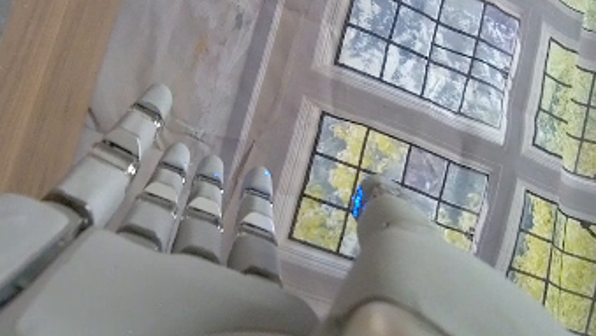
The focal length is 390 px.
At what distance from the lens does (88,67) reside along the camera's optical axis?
407mm

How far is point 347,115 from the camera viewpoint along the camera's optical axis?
54.8cm

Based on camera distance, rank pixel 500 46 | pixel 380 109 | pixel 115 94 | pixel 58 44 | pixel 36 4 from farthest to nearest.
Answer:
pixel 500 46
pixel 380 109
pixel 115 94
pixel 58 44
pixel 36 4

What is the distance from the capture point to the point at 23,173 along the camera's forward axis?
0.300 metres

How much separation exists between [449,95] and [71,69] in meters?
0.502

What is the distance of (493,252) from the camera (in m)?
0.625

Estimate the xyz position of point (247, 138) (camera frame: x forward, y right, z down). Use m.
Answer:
(0.503, -0.069, -0.036)

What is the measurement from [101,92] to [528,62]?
0.628 meters

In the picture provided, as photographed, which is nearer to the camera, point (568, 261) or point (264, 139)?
point (264, 139)

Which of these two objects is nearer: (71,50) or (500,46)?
(71,50)

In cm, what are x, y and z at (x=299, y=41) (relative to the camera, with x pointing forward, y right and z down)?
(53.3, -0.2, -15.8)

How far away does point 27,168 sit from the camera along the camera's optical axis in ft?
0.998

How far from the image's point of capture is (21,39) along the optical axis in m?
0.239

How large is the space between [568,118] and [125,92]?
2.253 feet

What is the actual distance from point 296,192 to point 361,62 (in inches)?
7.49

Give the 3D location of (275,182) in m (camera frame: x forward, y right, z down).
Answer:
(0.510, -0.033, 0.016)

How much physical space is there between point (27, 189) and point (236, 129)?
10.01 inches

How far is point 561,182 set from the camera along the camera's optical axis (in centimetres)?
72.0

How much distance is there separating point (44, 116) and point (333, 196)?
0.356 meters

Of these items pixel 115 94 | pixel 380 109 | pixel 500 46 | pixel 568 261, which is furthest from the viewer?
pixel 568 261

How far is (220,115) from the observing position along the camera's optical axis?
1.624ft

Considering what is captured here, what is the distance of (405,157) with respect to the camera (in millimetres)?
576

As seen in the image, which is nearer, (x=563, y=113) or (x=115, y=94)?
(x=115, y=94)
